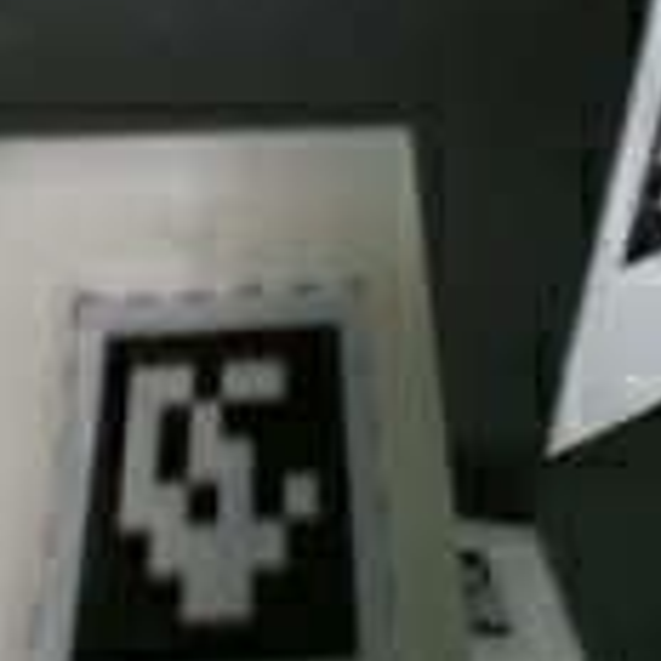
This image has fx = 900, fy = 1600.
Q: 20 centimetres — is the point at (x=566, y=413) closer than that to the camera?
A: No.
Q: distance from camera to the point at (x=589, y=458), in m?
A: 0.328 metres.
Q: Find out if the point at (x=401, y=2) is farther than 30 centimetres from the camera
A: No.
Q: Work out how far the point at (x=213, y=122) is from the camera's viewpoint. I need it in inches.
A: 7.6 inches.
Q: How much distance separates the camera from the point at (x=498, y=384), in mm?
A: 282 millimetres.
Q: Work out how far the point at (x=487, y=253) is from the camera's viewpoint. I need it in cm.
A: 25.2 centimetres.
